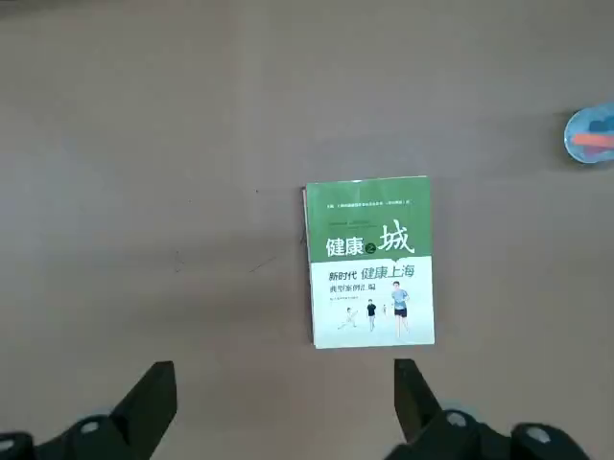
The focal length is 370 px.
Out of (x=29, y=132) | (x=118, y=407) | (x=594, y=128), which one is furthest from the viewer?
(x=29, y=132)

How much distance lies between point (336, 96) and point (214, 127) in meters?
0.188

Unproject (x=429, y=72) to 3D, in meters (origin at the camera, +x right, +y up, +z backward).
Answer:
(0.180, 0.237, -0.548)

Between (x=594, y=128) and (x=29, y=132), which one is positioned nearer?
(x=594, y=128)

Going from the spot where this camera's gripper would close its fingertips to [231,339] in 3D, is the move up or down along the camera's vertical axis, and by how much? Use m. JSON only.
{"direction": "down", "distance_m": 0.115}

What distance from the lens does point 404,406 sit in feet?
0.407

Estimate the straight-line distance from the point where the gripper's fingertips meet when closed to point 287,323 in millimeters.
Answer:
432

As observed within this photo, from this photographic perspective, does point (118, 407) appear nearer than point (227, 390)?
Yes

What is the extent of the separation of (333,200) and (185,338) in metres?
0.316

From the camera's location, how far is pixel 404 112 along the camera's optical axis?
55.2 centimetres

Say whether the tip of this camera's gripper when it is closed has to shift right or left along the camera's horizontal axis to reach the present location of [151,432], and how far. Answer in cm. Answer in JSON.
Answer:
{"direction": "left", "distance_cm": 4.3}

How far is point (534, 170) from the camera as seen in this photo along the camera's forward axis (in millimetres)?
558

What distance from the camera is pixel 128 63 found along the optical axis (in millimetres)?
548

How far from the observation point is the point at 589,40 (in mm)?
543

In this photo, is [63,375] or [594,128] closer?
[594,128]

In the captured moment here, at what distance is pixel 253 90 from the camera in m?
0.551

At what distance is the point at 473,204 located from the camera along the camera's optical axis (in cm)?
56.3

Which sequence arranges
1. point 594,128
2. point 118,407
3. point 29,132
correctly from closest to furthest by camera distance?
point 118,407 → point 594,128 → point 29,132

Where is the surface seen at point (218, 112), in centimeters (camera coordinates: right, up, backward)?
(-13.4, 17.8, -55.3)

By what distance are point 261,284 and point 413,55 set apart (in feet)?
1.350

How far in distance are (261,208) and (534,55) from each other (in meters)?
0.465

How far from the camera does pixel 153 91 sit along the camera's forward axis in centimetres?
55.1

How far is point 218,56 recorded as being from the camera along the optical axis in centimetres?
54.7

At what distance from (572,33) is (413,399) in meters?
0.656

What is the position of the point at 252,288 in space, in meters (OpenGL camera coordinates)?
(-0.085, -0.088, -0.574)

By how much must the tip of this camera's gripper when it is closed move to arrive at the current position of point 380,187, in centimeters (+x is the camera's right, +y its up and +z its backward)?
(10.9, 11.7, -36.5)

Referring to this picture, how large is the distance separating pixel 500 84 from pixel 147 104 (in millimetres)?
528
